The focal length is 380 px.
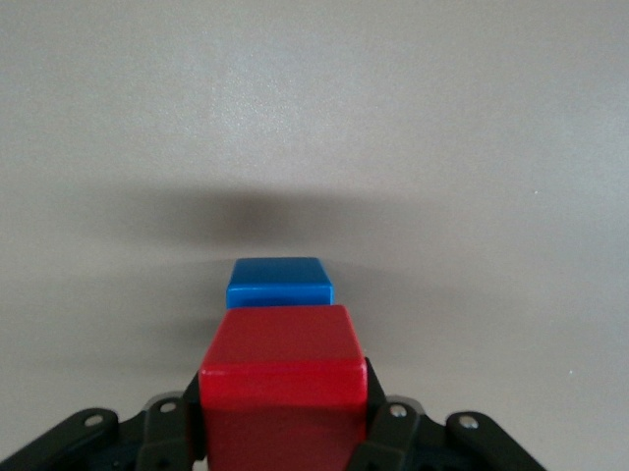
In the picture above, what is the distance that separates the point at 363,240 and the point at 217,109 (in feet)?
0.357

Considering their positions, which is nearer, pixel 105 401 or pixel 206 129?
pixel 206 129

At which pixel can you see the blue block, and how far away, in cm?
(280, 283), 18.0 cm

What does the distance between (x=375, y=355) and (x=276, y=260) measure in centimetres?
9.0

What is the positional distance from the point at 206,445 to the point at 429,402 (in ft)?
0.583

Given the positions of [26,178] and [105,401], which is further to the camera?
[105,401]

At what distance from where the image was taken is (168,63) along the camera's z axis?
0.193 metres

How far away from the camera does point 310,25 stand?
0.198 metres

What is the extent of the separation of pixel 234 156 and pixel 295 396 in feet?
0.439

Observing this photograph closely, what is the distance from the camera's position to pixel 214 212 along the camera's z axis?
21.1 cm

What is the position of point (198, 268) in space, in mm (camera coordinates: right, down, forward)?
(-68, 18, 216)

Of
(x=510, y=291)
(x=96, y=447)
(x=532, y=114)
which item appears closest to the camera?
(x=96, y=447)

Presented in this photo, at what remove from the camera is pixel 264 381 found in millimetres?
118

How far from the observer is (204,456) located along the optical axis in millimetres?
122

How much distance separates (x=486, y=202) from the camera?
23.0 cm

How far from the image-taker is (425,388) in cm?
25.0

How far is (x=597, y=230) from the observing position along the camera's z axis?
9.56 inches

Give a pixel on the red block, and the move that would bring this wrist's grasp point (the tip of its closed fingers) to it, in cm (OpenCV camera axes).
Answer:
[283, 392], offset (0.0, -1.1, -4.4)

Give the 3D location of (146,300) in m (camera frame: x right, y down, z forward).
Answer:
(-0.097, 0.036, 0.216)
